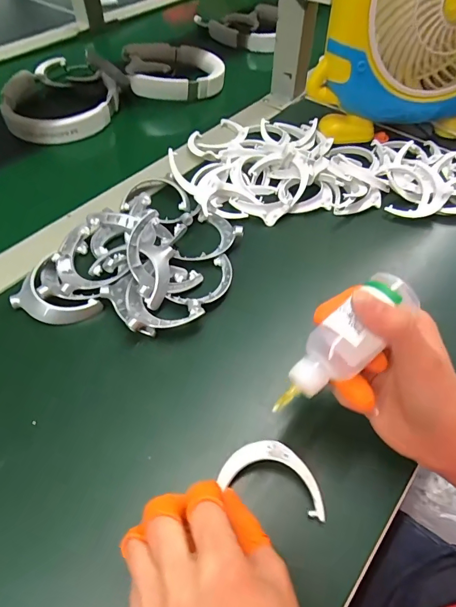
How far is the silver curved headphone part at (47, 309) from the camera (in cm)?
34.4
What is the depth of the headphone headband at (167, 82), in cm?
60.7
